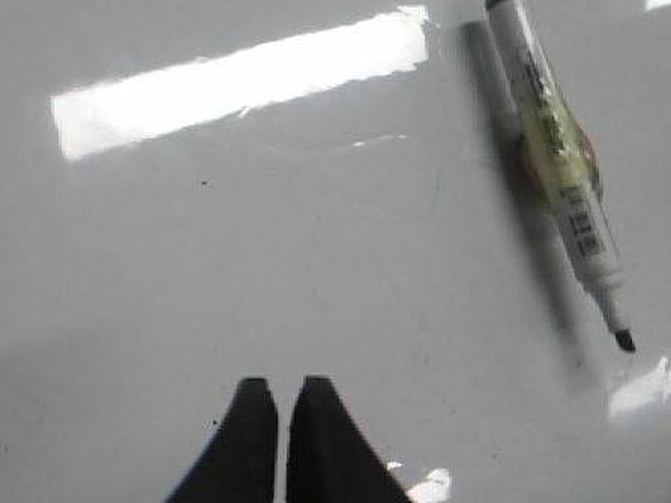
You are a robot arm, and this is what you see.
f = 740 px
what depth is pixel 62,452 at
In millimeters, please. Roughly 210 millimeters from the viewpoint.
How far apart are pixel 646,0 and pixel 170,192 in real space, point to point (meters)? It's about 0.207 meters.
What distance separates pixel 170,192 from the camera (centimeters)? I'd say 22.4 centimeters.
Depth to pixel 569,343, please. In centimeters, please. Approximately 25.9 centimeters.
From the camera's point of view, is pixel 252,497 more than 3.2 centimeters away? Yes.
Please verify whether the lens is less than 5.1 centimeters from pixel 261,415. No.
